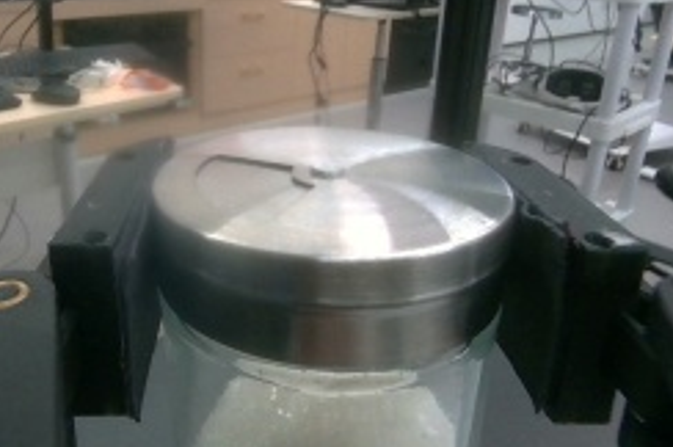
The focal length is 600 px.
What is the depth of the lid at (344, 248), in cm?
7.9
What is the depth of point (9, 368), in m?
0.06
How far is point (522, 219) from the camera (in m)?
0.08
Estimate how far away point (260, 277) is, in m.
0.07
